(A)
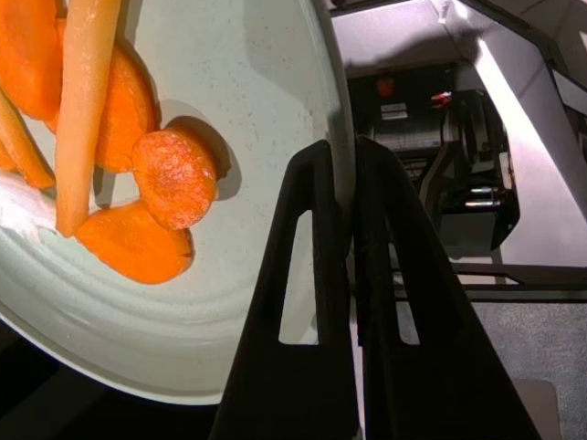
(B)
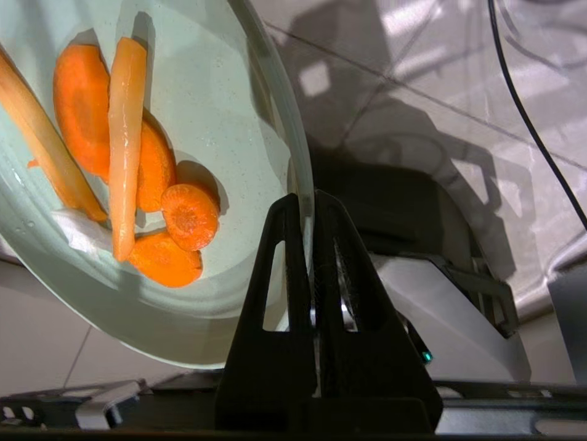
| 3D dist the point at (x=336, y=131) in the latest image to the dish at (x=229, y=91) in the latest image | 21.6 in |
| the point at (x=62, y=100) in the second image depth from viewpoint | 5.7 in |
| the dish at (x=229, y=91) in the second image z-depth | 5.0 in |
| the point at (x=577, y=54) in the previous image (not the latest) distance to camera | 39.7 in |
